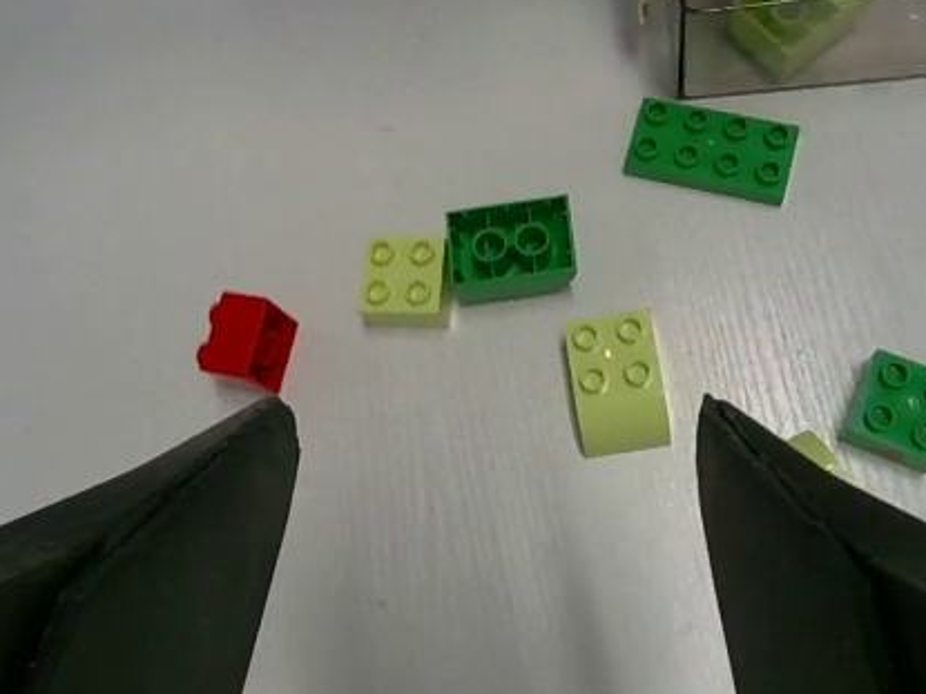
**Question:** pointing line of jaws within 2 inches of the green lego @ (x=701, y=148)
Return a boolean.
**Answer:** false

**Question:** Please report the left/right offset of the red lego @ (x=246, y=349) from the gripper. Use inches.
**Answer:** 3.9 inches to the left

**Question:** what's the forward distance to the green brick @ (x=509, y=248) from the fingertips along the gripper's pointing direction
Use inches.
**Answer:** 6.0 inches

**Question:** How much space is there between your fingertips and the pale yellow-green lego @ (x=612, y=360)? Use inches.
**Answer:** 6.6 inches

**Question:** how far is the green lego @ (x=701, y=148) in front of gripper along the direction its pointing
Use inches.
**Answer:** 7.5 inches

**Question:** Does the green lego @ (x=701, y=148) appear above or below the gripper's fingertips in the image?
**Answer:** above

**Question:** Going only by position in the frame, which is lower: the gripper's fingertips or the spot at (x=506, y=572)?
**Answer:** the spot at (x=506, y=572)

